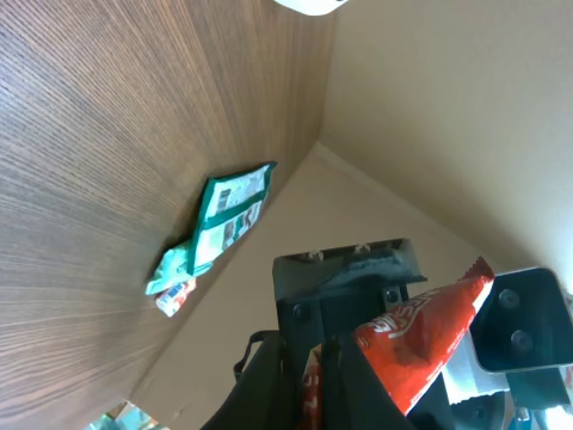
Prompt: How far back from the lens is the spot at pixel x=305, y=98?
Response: 664 mm.

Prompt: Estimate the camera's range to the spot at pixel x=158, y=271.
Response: 529 mm.

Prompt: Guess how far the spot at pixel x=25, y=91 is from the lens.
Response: 209 mm.

